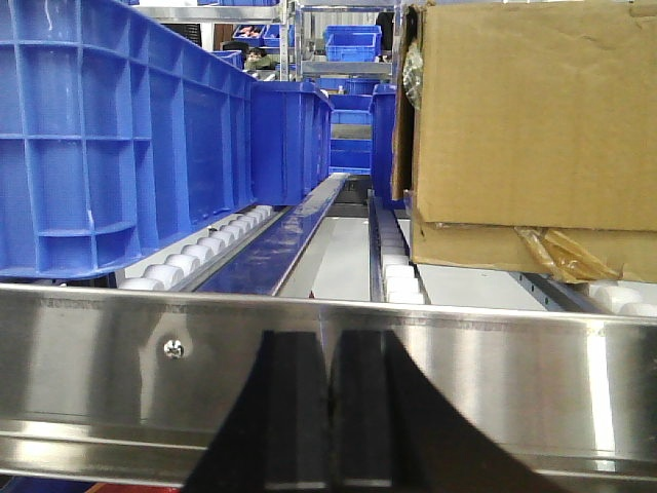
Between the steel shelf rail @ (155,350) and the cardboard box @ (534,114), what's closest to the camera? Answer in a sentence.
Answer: Checking the steel shelf rail @ (155,350) against the cardboard box @ (534,114), the one with less depth is the steel shelf rail.
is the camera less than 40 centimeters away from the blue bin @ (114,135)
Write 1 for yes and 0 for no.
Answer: 1
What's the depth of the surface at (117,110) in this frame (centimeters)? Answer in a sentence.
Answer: The z-distance from the camera to the surface at (117,110) is 31.8 centimeters.
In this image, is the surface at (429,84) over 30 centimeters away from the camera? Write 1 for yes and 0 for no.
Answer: 1
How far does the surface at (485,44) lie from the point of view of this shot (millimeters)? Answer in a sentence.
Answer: The estimated depth of the surface at (485,44) from the camera is 347 millimeters.
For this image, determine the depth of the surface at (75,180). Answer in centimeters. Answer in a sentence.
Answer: The estimated depth of the surface at (75,180) from the camera is 30.0 centimeters.
